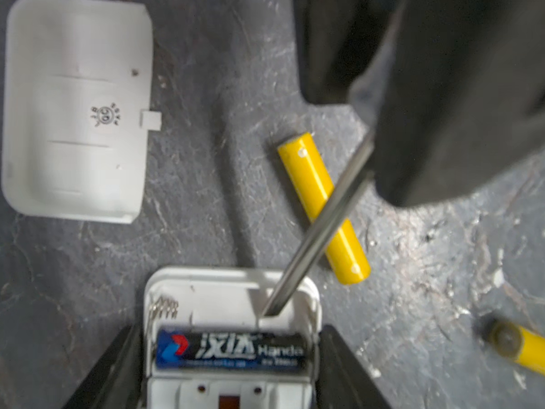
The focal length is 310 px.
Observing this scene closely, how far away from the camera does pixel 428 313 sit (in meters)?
0.11

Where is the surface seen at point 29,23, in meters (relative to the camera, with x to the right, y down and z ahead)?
(-0.064, -0.044, 0.067)

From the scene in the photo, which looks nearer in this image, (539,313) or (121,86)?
(121,86)

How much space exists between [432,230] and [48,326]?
0.13m

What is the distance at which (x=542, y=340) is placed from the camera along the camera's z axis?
0.11 meters

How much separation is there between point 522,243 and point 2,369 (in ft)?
0.56

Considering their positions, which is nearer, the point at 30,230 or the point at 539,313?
the point at 30,230

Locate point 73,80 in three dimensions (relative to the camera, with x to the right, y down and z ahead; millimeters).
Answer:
(-58, -34, 78)

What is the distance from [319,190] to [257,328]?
42mm

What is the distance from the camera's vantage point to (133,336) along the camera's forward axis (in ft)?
0.28

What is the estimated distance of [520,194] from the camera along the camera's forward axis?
109mm

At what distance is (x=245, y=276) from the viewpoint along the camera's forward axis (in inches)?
3.77

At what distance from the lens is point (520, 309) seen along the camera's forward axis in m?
0.12

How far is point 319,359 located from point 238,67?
0.273ft

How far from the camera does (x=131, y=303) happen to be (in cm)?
9.6

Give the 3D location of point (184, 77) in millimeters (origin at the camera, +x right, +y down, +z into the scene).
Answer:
(-27, -36, 87)

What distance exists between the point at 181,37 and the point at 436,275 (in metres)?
0.11

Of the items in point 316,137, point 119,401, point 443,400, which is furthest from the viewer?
point 443,400

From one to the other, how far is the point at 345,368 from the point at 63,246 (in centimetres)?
8.7

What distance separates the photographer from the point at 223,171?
9.3 cm

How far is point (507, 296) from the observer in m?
0.11

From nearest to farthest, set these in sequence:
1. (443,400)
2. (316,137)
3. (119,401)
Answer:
(119,401) → (316,137) → (443,400)

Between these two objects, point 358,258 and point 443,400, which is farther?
point 443,400
